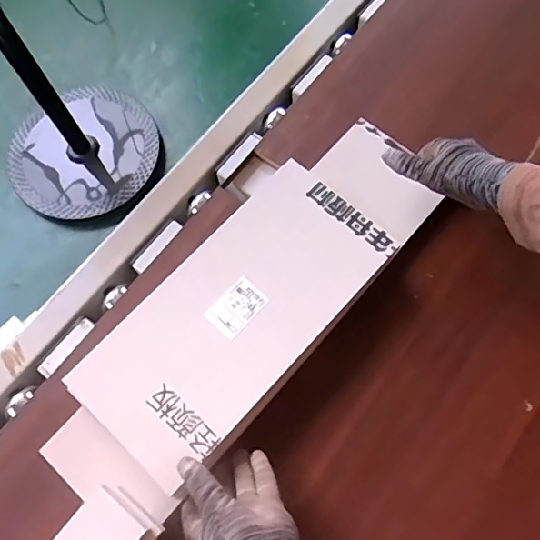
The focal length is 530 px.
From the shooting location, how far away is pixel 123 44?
1.647m

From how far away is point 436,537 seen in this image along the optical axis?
1.867 feet

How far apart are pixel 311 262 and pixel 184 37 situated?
135.1 centimetres

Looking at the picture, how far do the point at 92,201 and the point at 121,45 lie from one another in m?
0.563

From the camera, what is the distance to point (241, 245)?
0.585m

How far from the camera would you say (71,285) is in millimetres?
660

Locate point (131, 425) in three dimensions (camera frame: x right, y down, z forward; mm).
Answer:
(-138, 155, 524)

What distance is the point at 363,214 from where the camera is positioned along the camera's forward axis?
0.590 m

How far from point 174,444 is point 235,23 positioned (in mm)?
1496

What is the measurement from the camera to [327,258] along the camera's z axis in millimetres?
578

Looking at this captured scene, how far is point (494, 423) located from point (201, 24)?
60.71 inches

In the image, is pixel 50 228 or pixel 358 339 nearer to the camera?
pixel 358 339

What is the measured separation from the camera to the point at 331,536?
56.4 cm

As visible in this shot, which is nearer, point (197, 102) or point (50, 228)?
point (50, 228)

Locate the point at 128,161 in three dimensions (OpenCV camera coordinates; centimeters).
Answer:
(-41.4, -31.8, 154.6)

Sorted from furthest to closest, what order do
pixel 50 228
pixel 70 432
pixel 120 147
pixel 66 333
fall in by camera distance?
pixel 120 147 > pixel 50 228 > pixel 66 333 > pixel 70 432

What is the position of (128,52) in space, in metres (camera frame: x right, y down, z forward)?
(-0.439, -0.676, 1.639)

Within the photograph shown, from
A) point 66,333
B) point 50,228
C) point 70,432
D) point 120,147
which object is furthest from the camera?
point 120,147

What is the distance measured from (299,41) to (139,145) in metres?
0.851

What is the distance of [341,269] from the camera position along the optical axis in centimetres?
57.2

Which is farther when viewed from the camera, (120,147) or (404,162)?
(120,147)

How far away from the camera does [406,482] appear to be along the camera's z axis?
0.582 metres
